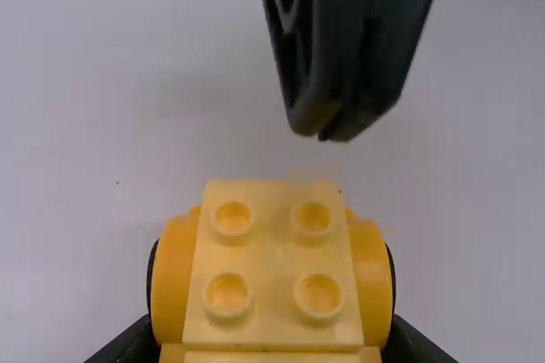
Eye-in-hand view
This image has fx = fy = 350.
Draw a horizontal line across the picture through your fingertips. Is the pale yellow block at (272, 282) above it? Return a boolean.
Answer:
true
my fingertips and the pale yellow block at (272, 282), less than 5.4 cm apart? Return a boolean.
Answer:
true
